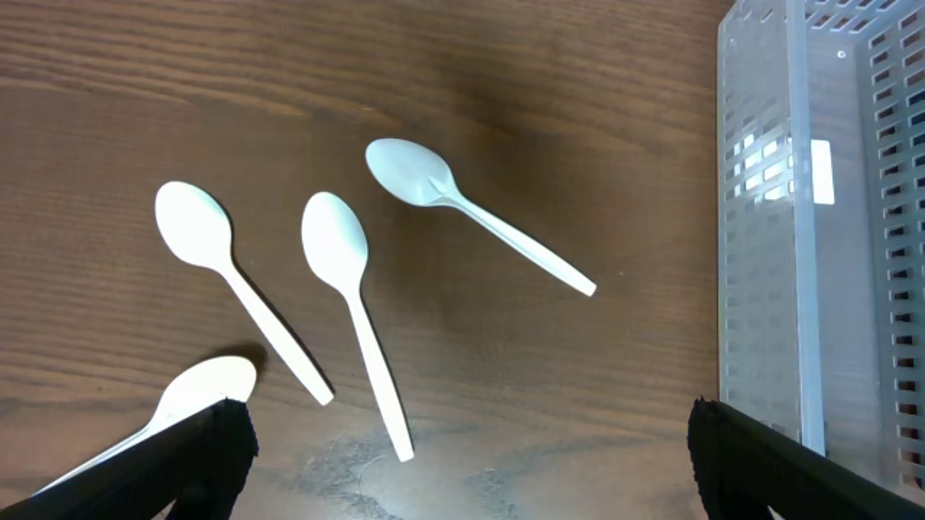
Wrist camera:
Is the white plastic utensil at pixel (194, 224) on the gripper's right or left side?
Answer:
left
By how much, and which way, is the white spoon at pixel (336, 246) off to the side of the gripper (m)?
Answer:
left 0.078 m
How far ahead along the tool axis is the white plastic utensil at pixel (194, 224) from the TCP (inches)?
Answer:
7.6 in
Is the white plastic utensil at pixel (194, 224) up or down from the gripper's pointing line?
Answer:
down
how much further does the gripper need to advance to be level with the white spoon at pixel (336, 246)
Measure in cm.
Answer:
18.9 cm
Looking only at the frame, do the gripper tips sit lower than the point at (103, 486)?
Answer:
no
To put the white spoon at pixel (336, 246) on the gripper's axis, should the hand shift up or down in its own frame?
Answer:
down
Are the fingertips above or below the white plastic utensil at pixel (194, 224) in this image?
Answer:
below
